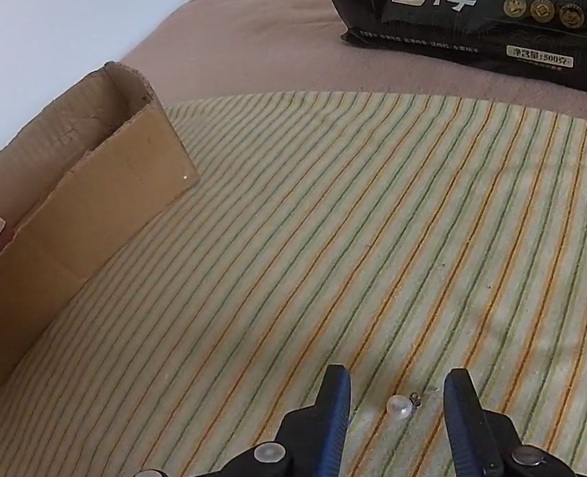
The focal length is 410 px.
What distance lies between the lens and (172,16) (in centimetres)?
57.1

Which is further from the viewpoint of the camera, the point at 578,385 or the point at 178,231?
the point at 178,231

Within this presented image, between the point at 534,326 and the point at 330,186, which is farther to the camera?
the point at 330,186

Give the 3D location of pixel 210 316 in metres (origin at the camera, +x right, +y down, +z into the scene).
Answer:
(-0.038, 0.034, 0.177)

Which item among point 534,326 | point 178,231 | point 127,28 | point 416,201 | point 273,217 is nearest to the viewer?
point 534,326

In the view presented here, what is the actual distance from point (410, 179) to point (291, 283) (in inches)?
3.03

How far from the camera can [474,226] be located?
16.1 centimetres

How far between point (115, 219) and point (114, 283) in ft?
0.118

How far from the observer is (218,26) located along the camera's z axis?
47.9 cm

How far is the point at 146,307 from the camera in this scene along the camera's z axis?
195mm

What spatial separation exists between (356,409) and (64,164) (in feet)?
1.092

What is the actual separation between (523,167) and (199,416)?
0.184 m

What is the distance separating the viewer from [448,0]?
238mm

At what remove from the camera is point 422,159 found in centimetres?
19.8

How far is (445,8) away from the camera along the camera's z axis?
0.242 m

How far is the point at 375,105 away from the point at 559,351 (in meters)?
0.180

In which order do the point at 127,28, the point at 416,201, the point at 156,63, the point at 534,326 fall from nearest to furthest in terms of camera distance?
the point at 534,326, the point at 416,201, the point at 156,63, the point at 127,28

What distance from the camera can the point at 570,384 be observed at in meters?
0.106

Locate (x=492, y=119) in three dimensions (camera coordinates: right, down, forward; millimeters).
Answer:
(107, -69, 201)

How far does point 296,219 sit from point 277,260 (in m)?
0.025

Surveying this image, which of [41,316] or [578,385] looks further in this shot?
[41,316]

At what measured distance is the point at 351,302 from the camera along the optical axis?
157 millimetres

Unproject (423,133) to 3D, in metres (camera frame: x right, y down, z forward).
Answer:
(0.069, -0.059, 0.211)
